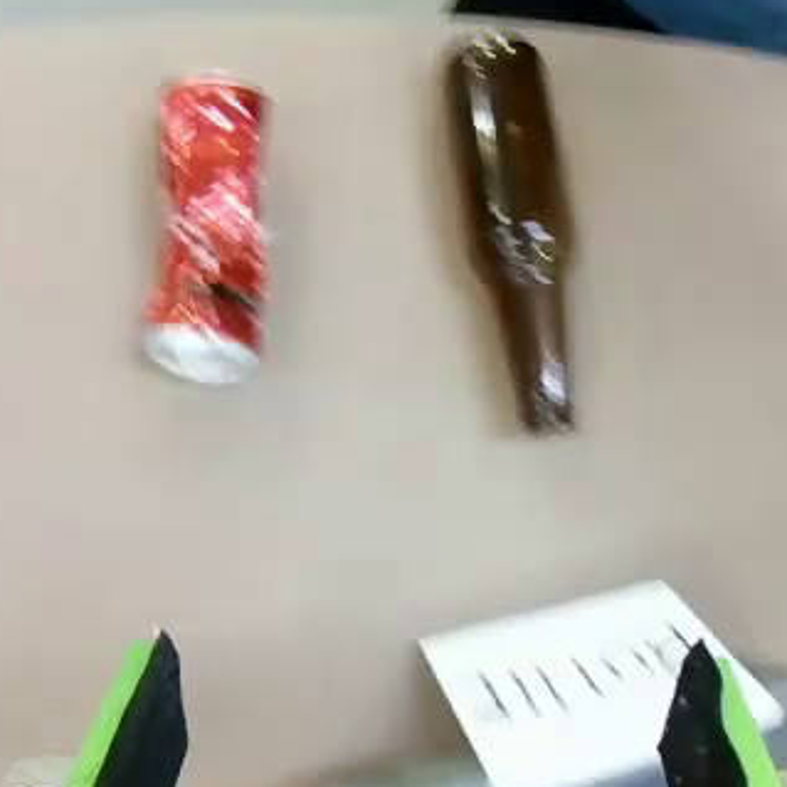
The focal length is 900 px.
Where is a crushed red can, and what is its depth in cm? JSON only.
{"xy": [206, 299], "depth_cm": 36.0}
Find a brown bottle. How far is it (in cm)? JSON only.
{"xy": [509, 159], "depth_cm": 39.6}
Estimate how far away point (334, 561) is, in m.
0.404
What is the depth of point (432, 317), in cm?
42.8
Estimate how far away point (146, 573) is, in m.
0.388
